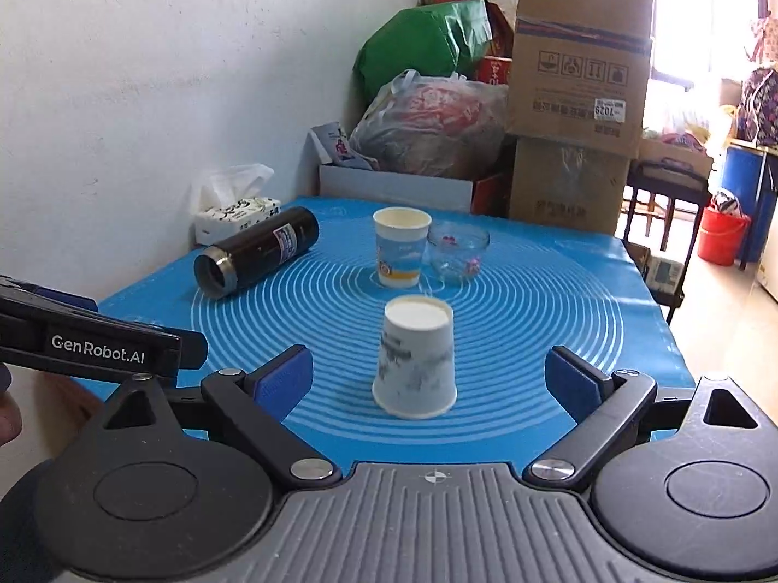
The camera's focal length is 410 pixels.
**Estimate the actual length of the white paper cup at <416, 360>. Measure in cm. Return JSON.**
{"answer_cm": 9.8}

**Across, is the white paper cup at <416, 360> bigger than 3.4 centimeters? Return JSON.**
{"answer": true}

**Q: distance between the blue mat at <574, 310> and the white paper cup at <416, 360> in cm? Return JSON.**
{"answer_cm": 26.8}

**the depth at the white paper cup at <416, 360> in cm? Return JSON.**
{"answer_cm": 28.4}

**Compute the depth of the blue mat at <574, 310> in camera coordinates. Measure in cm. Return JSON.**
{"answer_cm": 47.9}

